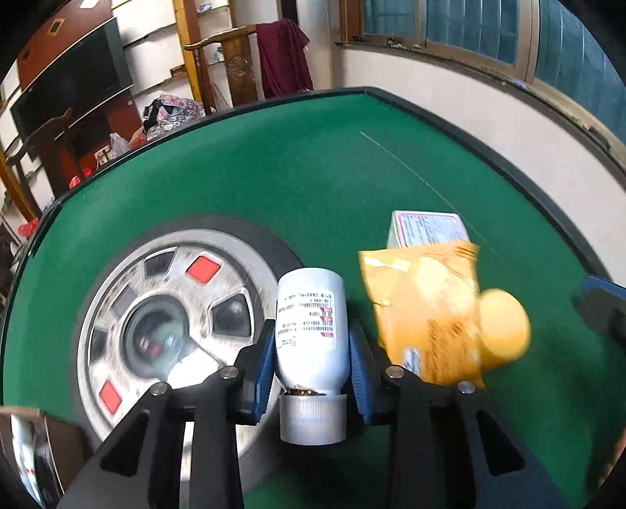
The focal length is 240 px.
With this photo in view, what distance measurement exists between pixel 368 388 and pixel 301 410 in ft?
0.11

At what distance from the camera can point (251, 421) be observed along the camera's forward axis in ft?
0.21

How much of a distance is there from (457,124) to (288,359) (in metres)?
1.25

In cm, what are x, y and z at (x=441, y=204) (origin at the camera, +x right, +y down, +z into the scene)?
(12.5, -5.7, 20.4)

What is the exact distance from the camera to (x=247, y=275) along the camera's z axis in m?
0.17

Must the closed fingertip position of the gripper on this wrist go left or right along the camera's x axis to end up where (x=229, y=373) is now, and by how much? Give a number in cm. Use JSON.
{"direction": "left", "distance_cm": 2.9}

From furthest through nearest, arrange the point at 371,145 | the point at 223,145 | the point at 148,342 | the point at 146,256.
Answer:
the point at 223,145 → the point at 371,145 → the point at 146,256 → the point at 148,342

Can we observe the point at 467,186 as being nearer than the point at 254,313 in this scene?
No

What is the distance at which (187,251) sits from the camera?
0.607 ft

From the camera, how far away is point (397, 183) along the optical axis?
0.740 feet

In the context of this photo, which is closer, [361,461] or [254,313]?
[361,461]

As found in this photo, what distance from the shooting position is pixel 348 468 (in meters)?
0.09

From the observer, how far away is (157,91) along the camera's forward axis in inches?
48.04

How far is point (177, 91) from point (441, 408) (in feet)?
7.13

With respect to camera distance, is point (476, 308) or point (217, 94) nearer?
point (476, 308)

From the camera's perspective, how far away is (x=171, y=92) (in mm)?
1291

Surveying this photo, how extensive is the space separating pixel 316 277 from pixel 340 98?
0.46m

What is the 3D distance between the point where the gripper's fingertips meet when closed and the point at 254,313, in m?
0.04

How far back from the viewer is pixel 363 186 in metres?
0.22

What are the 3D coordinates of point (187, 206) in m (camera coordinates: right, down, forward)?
(-0.132, -0.061, 0.226)

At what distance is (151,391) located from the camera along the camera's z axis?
0.06 metres

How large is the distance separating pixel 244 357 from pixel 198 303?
0.09 metres

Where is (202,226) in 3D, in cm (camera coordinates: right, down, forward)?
(-10.1, -3.4, 20.3)

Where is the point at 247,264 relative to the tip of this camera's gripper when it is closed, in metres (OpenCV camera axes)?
(-0.047, -0.034, 0.043)

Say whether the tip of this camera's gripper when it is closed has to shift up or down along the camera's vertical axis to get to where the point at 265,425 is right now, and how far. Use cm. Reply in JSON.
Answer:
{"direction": "down", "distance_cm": 5.3}

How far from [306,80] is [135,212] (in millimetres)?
968

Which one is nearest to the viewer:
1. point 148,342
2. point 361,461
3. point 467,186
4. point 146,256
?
point 361,461
